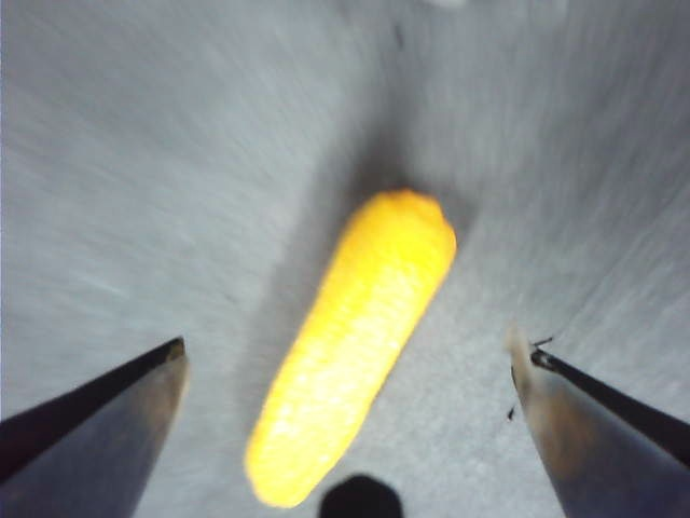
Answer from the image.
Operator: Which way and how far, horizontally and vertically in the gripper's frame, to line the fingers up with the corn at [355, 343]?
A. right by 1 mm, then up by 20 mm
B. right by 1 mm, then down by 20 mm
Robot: B. right by 1 mm, then down by 20 mm
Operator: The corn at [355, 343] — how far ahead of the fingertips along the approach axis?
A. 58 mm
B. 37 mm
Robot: B. 37 mm
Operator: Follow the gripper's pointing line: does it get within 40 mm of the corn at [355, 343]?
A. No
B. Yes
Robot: B. Yes
